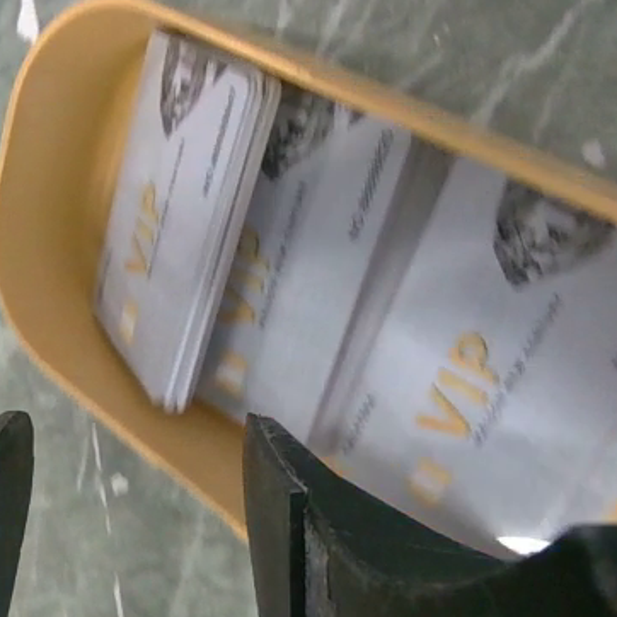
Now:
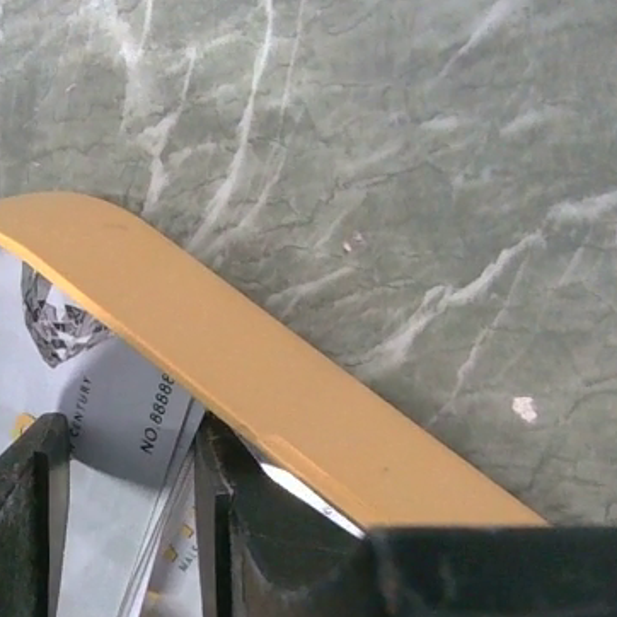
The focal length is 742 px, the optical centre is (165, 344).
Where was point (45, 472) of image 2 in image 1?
on the gripper
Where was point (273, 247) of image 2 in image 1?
[376, 54]
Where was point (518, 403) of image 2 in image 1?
[587, 149]
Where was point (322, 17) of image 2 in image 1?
out of view
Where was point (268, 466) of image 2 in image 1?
moved
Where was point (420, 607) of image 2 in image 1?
on the gripper
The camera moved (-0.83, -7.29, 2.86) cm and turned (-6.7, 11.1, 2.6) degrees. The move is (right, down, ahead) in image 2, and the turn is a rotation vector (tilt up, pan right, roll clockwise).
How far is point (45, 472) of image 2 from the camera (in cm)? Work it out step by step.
Match in image 1: it moves with the camera, so can't triangulate
Estimated depth ≈ 13.1 cm
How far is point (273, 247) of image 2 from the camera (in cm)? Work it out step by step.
Match in image 1: (376, 54)
Lens distortion: small
With the camera's turn undone = (376, 54) rotated by (6.7, -11.1, -2.6) degrees = (219, -46)
Shift in y = -46 - 247 = -293 px
Pixels from centre = -46 - 344 = -390 px
Depth = (focal length · move down - pixels from centre · move ahead) / shift = (742 · (-7.29) - (-390) · 2.86) / (-293) = (-5409.18 - (-1115.4)) / (-293) = -4293.78 / (-293) = 14.7 cm
